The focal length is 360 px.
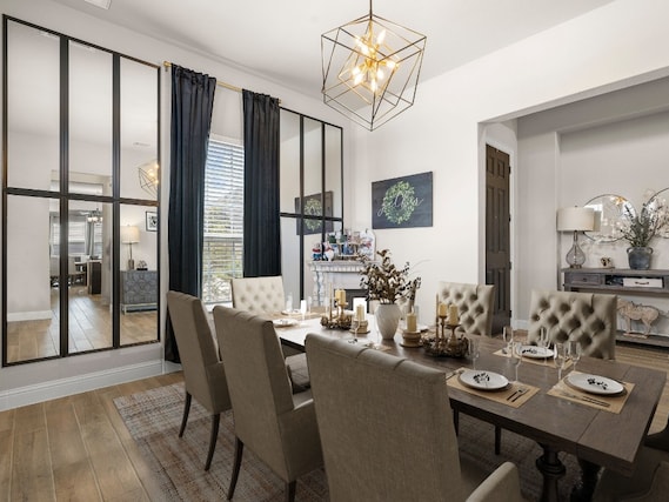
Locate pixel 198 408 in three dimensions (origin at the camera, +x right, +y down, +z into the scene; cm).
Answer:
(-106, 123, 288)

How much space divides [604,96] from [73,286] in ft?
20.7

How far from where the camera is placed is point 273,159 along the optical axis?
14.4ft

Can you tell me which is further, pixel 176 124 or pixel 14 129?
pixel 176 124

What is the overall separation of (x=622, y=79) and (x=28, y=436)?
520cm

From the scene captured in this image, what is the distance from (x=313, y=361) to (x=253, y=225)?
10.7 feet

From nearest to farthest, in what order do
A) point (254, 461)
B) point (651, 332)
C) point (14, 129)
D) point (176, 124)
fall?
point (254, 461) < point (14, 129) < point (176, 124) < point (651, 332)

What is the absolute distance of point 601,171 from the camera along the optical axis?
4.81 metres

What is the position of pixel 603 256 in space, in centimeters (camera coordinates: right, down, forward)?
(362, 8, 473)

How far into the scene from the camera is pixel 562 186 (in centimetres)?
517

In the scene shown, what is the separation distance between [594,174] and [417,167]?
2542 millimetres

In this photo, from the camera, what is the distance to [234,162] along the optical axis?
14.0 feet

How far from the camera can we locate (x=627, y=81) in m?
2.96

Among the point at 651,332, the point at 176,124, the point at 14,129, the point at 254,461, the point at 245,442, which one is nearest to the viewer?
the point at 245,442

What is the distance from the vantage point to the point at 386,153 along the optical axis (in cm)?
499

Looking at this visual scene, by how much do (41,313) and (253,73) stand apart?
3.24 meters

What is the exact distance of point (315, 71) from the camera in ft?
14.0

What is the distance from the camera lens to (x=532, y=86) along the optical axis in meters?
3.50

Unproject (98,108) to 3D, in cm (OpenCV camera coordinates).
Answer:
(-212, -128, 334)

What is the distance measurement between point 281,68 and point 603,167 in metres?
4.42

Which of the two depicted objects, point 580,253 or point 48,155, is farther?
point 580,253

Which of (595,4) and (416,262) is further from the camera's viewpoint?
(416,262)

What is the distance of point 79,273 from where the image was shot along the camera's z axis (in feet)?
10.7
